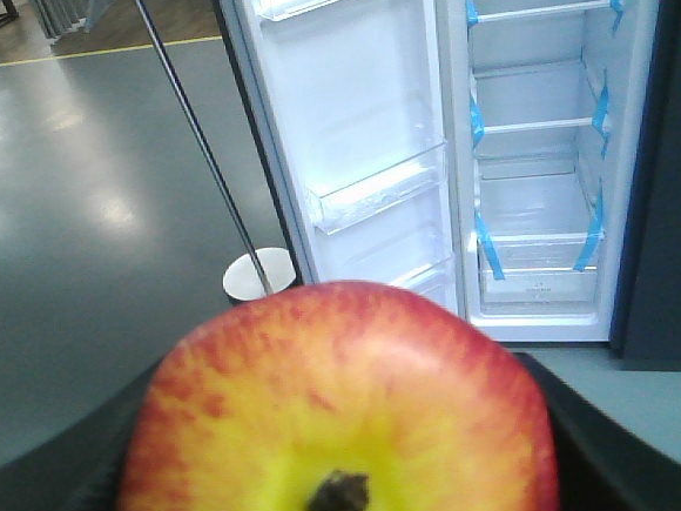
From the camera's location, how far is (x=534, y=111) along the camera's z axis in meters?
1.592

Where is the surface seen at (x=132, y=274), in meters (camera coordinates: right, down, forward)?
(-0.794, 0.072, 2.234)

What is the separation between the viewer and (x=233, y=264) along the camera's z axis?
209.1cm

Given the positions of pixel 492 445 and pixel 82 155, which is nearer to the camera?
pixel 492 445

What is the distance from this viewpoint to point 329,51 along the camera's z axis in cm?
92.3

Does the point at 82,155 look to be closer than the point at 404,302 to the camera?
No

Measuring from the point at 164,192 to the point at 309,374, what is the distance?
273.8 centimetres

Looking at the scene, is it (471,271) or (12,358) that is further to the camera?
(12,358)

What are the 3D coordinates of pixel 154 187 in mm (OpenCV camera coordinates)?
(-871, -319, 2732)

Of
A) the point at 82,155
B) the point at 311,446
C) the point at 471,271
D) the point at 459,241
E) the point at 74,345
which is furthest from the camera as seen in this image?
the point at 82,155

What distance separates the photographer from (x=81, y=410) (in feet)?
5.619

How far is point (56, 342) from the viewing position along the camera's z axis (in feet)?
6.597

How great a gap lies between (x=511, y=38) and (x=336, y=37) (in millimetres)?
767

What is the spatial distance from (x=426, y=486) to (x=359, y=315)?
26 millimetres

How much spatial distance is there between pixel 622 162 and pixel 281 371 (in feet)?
4.211

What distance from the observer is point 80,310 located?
2123 millimetres

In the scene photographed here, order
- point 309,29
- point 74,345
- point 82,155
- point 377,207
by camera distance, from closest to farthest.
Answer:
point 309,29 → point 377,207 → point 74,345 → point 82,155

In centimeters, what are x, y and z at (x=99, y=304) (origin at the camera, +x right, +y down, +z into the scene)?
(-87.1, 17.8, 212.6)

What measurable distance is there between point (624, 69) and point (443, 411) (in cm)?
123.6

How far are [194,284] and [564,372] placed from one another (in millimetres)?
1281

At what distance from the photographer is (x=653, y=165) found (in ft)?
3.658

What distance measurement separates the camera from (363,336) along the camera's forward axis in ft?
0.290

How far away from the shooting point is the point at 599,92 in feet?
4.285
